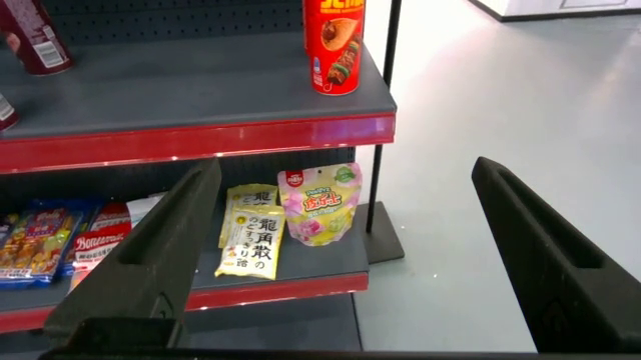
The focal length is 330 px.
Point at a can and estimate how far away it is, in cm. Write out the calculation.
Position in the image: (337, 15)
Edge pixels: (308, 48), (362, 48)
Apparent size = 362 − 308 = 54 px
Actual size ≈ 6.9 cm
Distance = focal length × actual size ÷ apparent size = 330 × 6.9 ÷ 54 = 42.2 cm
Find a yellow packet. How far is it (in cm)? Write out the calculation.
Position in the image: (250, 251)
Edge pixels: (228, 238), (279, 246)
Apparent size = √((279 − 228)² + (246 − 238)²) = 52 px
Actual size ≈ 12.2 cm
Distance = focal length × actual size ÷ apparent size = 330 × 12.2 ÷ 52 = 77.4 cm
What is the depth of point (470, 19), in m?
2.918
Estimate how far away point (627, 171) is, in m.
1.779
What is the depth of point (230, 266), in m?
0.735
